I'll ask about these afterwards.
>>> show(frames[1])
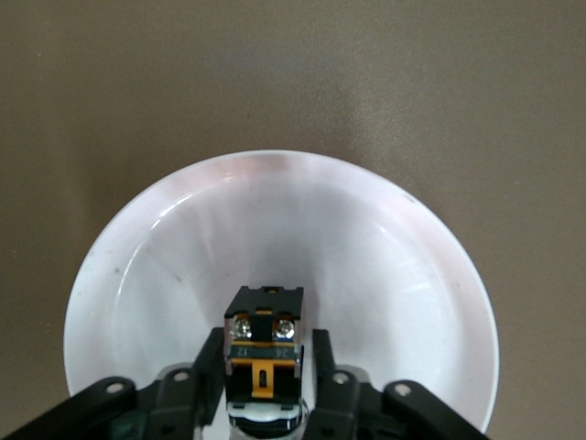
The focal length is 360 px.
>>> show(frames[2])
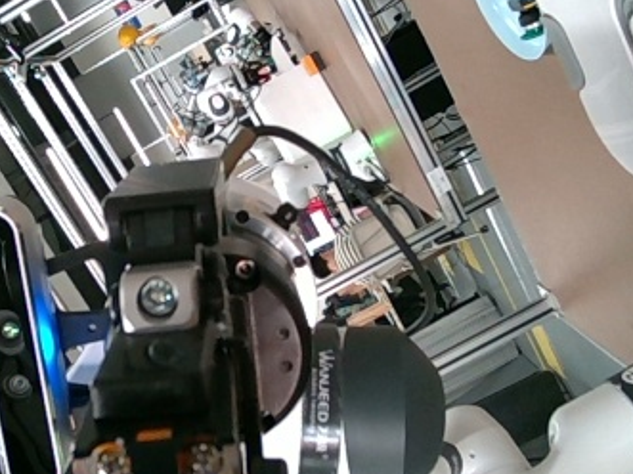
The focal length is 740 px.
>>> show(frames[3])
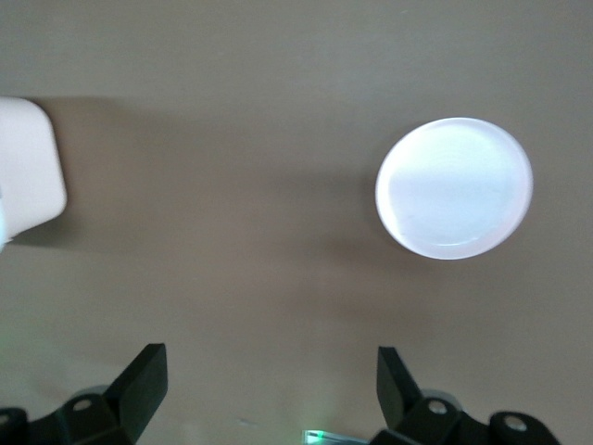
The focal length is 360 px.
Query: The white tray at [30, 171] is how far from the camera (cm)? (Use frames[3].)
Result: It's about 51.7 cm away.
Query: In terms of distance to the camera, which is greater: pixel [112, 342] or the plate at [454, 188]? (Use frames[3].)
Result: That's pixel [112, 342].
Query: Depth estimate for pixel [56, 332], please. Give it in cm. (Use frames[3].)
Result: Pixel [56, 332] sits about 70.5 cm away.
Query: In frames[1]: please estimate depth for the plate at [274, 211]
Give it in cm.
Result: The plate at [274, 211] sits about 15.3 cm away.
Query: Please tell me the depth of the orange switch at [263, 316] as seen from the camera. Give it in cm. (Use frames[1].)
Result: 13.5 cm, roughly.
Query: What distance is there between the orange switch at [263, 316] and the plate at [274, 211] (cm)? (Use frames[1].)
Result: Around 4.5 cm.
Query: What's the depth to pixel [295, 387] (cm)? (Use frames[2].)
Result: I'd say 27.6 cm.
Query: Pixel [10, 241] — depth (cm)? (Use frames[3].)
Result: About 66.3 cm from the camera.
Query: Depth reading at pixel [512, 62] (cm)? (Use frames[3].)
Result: About 41.9 cm.
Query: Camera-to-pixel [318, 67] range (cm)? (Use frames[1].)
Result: That's 14.8 cm.
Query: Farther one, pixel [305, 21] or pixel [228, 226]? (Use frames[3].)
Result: Pixel [228, 226] sits farther back.
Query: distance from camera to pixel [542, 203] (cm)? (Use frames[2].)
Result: It's 138.5 cm away.
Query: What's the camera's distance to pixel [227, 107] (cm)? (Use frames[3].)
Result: Looks like 50.7 cm.
